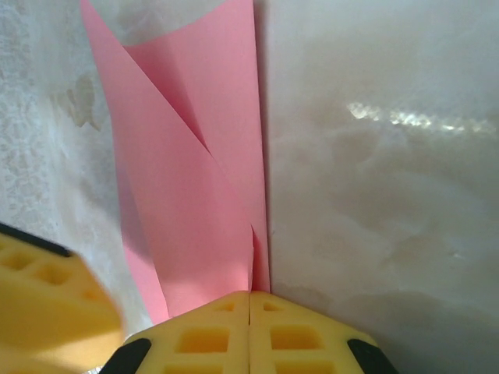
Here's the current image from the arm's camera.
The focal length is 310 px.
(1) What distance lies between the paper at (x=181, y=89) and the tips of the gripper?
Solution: 2.8 inches
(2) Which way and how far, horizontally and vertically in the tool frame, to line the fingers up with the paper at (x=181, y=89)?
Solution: left by 0.9 inches; up by 2.3 inches
